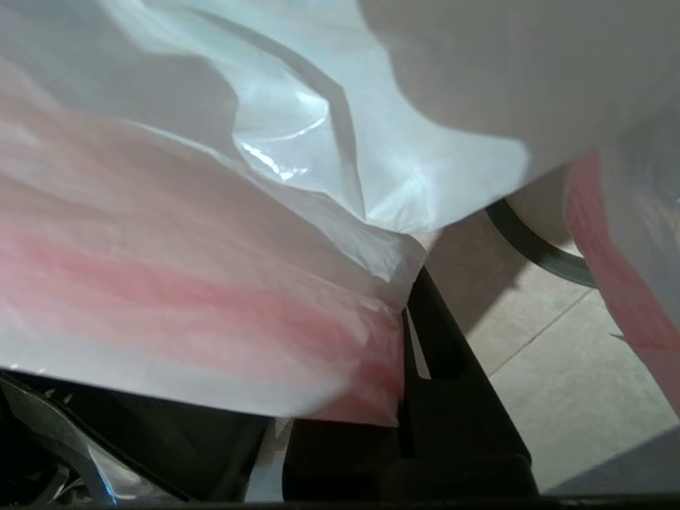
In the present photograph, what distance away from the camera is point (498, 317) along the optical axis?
45.8 centimetres

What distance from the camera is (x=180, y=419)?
0.41m

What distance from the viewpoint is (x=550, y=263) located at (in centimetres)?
40.9

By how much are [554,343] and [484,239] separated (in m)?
0.13

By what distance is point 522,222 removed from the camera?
399mm

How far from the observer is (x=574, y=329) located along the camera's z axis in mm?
432

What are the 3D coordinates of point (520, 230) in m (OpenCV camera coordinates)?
(0.157, -0.022, 0.403)

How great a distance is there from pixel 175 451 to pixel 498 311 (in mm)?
324

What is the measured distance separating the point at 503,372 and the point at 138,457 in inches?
14.24

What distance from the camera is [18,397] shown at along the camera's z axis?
339 mm

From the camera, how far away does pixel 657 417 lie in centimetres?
44.2

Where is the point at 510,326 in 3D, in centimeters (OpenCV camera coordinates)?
(16.9, 7.1, 45.9)

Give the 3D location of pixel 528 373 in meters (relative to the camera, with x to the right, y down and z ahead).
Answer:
(0.196, 0.124, 0.480)

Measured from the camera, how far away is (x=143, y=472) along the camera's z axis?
0.36 m

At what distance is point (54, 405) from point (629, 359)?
1.595 ft

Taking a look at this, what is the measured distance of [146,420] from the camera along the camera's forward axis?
381 millimetres
